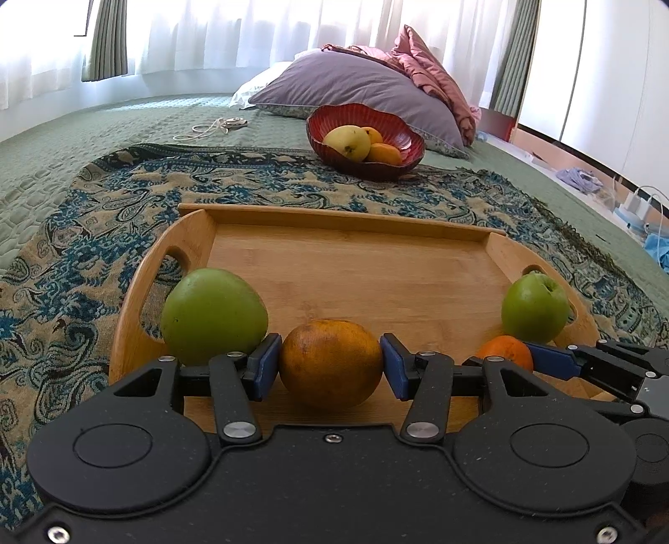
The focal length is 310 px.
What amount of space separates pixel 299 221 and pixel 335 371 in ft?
0.665

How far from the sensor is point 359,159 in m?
0.483

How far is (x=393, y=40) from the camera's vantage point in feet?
4.196

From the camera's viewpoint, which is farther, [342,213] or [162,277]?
[342,213]

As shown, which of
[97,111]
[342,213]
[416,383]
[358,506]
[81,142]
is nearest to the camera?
[358,506]

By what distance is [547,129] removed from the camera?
120.6 cm

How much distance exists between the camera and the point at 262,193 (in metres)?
0.373

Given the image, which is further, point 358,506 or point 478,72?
point 478,72

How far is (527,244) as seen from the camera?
0.374 m

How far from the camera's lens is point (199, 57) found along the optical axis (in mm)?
1212

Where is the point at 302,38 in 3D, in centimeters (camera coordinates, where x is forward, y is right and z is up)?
(124.6, -15.1, 111.5)

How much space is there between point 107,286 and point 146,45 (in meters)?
1.632

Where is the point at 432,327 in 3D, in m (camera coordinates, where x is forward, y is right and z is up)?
(0.223, 0.075, -0.048)

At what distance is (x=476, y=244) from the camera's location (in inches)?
13.60

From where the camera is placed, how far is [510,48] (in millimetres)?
1284

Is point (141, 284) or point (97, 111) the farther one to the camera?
point (97, 111)

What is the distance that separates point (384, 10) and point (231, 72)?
83.7 centimetres

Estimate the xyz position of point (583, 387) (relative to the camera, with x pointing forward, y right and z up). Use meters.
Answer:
(0.179, 0.206, -0.102)

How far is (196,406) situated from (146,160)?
1.513 feet

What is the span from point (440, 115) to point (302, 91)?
0.425 m

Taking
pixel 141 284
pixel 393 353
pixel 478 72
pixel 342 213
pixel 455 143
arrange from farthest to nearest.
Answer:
pixel 478 72 → pixel 455 143 → pixel 342 213 → pixel 141 284 → pixel 393 353

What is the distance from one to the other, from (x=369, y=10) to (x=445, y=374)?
169.7cm

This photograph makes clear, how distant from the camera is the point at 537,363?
6.51 inches
